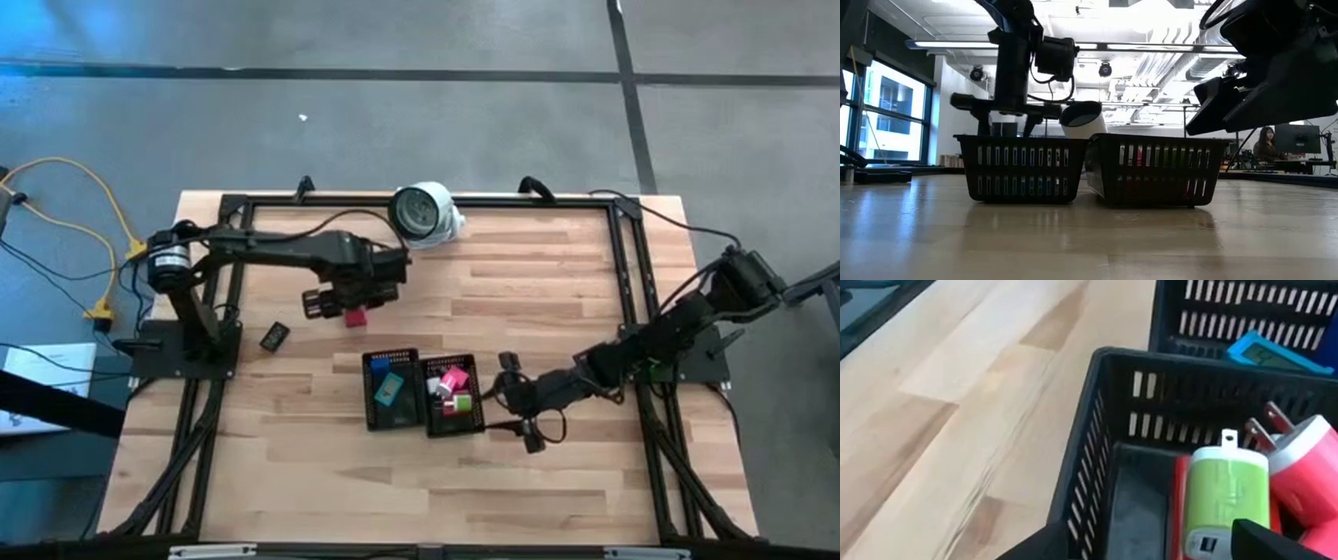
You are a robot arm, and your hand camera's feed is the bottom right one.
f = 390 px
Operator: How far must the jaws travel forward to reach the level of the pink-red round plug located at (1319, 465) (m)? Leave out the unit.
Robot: 0.039
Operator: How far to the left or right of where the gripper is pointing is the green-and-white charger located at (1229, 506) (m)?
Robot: 0.025 to the right
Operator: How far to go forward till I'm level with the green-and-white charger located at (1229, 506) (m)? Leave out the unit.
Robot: 0.019
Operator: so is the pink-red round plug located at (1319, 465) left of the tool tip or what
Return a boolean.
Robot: false
